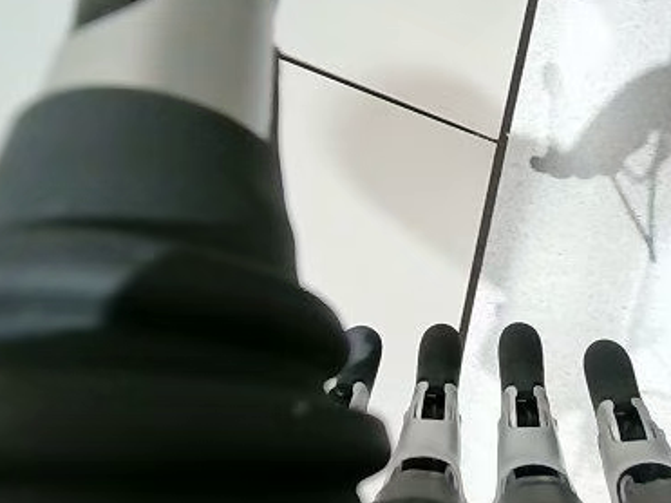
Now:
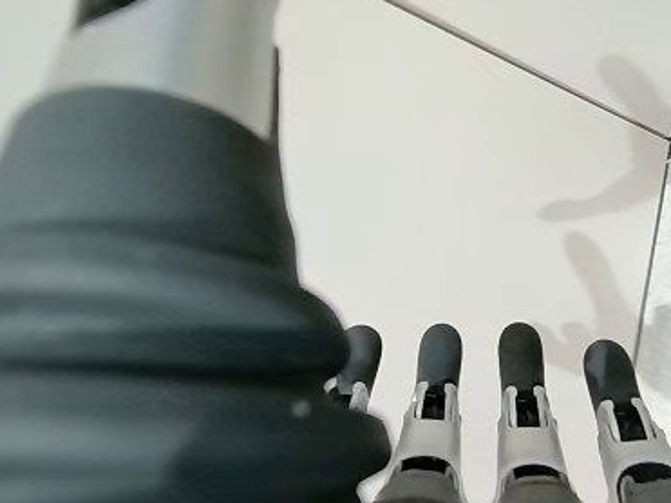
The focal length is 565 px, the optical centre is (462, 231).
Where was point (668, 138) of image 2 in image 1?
[495, 140]
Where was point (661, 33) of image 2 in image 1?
[490, 34]
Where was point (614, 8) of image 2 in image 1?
[431, 2]
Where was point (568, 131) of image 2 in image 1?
[375, 130]
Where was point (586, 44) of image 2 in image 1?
[397, 38]
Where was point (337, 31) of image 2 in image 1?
out of view
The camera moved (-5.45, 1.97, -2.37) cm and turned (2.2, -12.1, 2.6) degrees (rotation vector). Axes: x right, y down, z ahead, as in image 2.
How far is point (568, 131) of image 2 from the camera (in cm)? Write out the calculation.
In image 1: (375, 130)
Lens distortion: small
Without the rotation = (375, 130) rotated by (-2.2, 12.1, -2.6) degrees = (491, 155)
Shift in x = 491 - 568 = -77 px
Pixels from centre = 491 - 462 = 29 px
Depth = (focal length * move right - pixels from centre * move ahead) / shift = (565 * (-5.45) - 29 * (-2.37)) / (-77) = (-3079.25 - (-68.73)) / (-77) = -3010.52 / (-77) = 39.1 cm
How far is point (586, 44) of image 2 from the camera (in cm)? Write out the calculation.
In image 1: (397, 38)
Lens distortion: small
Without the rotation = (397, 38) rotated by (-2.2, 12.1, -2.6) degrees = (509, 63)
Shift in x = 509 - 586 = -77 px
Pixels from centre = 509 - 462 = 47 px
Depth = (focal length * move right - pixels from centre * move ahead) / shift = (565 * (-5.45) - 47 * (-2.37)) / (-77) = (-3079.25 - (-111.39)) / (-77) = -2967.86 / (-77) = 38.5 cm
